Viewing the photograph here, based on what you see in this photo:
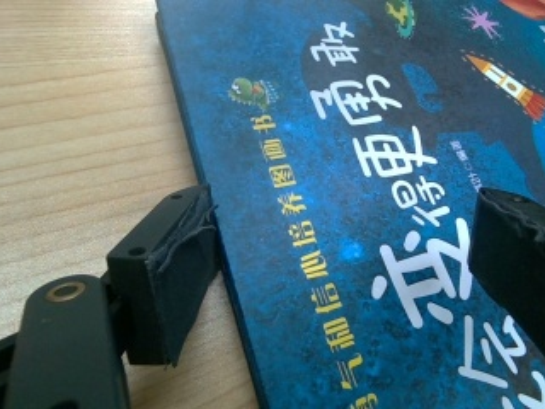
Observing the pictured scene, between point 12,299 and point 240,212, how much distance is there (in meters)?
0.06

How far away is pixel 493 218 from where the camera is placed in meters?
0.08

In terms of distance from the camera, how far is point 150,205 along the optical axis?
0.11m

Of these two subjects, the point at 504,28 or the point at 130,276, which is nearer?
the point at 130,276

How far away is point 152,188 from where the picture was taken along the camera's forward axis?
0.11 metres

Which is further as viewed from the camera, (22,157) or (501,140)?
(501,140)

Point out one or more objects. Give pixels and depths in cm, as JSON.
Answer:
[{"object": "cover", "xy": [355, 154], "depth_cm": 11.0}]

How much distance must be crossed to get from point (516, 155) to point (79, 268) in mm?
156

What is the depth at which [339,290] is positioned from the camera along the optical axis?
0.293 ft

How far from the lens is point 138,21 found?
14.6 cm

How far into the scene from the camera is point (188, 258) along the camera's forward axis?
0.08 meters

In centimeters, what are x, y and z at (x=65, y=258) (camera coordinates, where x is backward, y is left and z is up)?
(-10.0, 5.3, -1.4)

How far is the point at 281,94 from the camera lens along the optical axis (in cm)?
11.5

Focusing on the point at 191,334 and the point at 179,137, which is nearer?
the point at 191,334

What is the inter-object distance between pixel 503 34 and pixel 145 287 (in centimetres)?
20.5

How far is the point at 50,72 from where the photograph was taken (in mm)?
126

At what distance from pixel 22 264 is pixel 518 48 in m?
0.22

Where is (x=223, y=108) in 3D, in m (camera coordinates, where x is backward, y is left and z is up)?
(-0.105, 0.013, 0.027)
